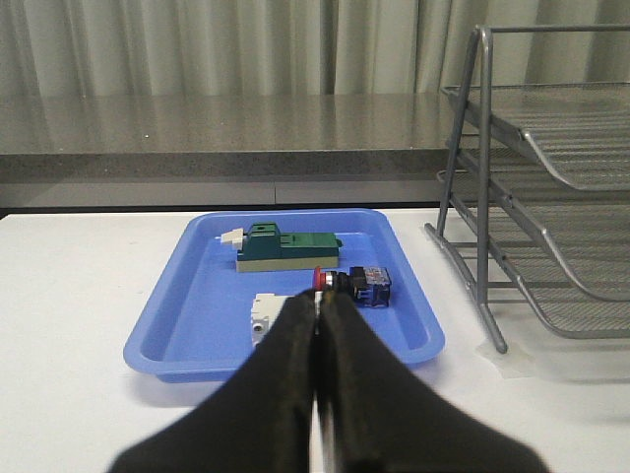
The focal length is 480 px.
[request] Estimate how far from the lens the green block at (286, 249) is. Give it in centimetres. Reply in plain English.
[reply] The depth is 55.7 centimeters.
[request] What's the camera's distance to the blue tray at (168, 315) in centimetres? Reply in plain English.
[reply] Approximately 45.7 centimeters.
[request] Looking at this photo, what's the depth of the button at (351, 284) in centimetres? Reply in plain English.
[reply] Roughly 48.6 centimeters.
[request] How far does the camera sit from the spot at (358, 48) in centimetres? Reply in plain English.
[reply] About 123.2 centimeters from the camera.
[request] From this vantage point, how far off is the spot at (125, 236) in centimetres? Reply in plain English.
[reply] Depth: 66.9 centimeters.
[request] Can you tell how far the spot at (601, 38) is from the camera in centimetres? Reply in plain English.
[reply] 122.5 centimeters or so.
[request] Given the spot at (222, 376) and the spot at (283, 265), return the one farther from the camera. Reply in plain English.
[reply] Farther: the spot at (283, 265)
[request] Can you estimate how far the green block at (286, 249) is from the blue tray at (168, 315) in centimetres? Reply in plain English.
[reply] They're about 15.5 centimeters apart.
